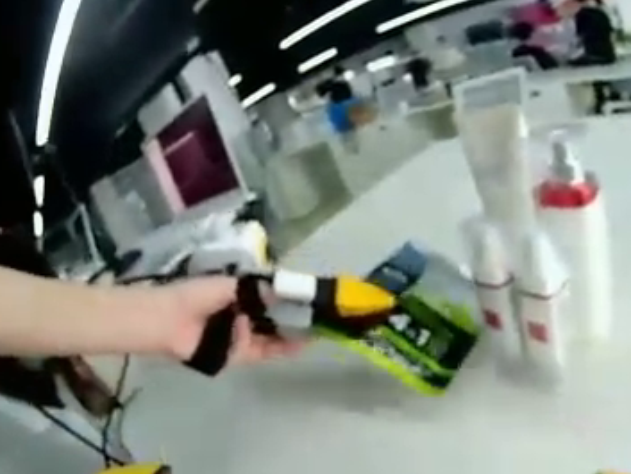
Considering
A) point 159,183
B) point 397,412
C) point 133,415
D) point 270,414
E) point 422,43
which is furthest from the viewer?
point 422,43

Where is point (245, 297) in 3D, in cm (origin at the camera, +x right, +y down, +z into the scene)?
(-5.7, 4.8, 30.1)

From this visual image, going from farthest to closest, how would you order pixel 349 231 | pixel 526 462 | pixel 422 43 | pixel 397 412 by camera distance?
pixel 422 43 → pixel 349 231 → pixel 397 412 → pixel 526 462

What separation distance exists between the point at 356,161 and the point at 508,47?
2106 millimetres

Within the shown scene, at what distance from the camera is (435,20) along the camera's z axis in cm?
348.0

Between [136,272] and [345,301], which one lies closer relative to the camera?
[345,301]

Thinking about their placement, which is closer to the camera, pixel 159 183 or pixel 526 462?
pixel 526 462

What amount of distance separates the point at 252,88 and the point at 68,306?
4923 millimetres

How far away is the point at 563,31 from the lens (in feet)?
8.960

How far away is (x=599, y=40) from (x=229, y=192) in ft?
12.498

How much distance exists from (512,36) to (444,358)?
4.008 metres

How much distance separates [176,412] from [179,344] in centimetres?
19.2

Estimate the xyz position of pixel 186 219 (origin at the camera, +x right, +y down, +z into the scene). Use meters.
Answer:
(-0.308, -0.050, 0.875)

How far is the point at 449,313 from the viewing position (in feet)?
0.968

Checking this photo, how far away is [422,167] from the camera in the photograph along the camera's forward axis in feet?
3.071

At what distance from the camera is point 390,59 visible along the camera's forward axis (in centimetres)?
388.5

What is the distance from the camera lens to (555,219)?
0.205 meters

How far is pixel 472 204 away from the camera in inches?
22.50

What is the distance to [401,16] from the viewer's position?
142.53 inches

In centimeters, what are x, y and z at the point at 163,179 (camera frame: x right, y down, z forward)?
(-39.8, -16.0, 93.3)

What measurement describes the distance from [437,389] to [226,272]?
0.197 m

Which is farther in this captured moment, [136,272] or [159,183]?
[159,183]

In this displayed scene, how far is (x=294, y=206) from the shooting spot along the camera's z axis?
12.645 feet
